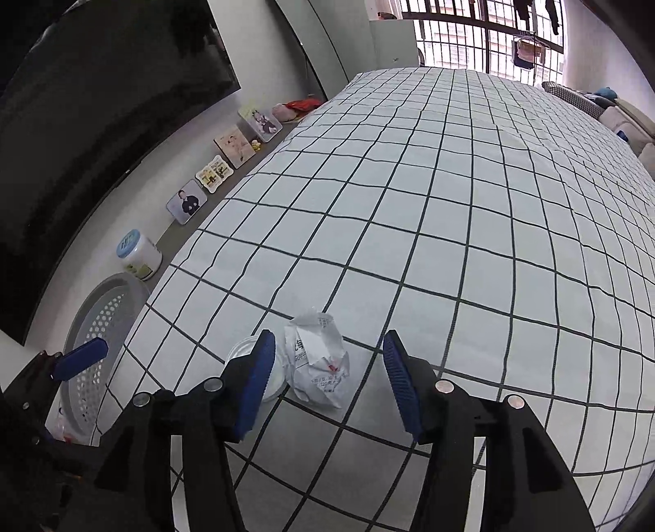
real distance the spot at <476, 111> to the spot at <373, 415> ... 45.0 cm
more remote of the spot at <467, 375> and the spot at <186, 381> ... the spot at <186, 381>
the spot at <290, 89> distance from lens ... 140.0 cm
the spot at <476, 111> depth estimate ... 29.4 cm
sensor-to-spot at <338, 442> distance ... 11.1 cm
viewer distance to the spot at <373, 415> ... 11.6 cm
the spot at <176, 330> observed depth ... 17.2 cm
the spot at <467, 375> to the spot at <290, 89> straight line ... 192.6 cm
